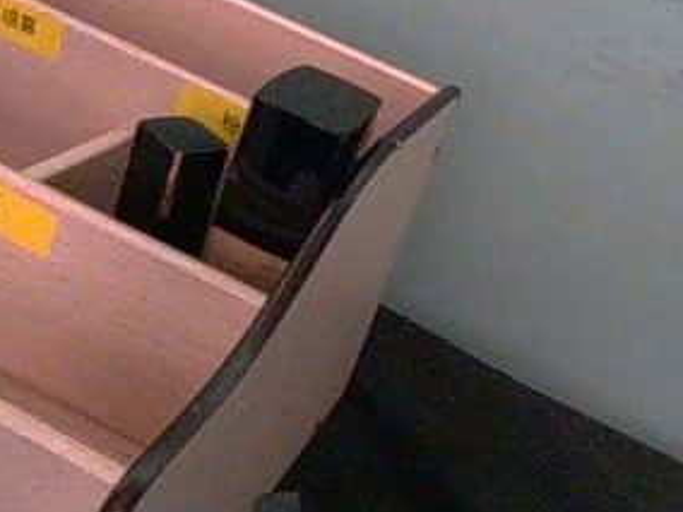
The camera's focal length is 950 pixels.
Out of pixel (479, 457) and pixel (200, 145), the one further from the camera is pixel (479, 457).
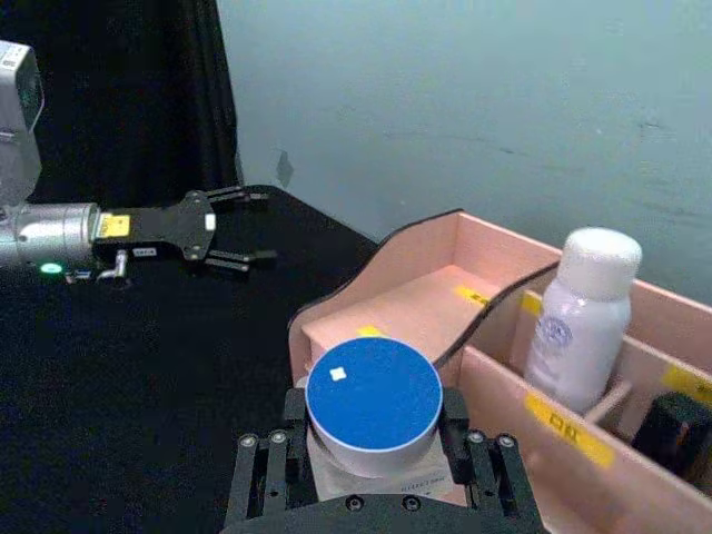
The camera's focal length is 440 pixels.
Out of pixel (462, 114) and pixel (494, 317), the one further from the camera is pixel (462, 114).
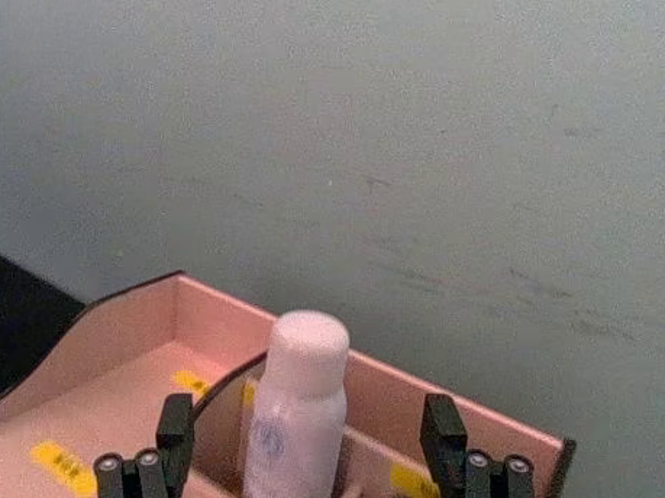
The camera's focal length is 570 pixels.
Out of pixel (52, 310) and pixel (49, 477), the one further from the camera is pixel (52, 310).
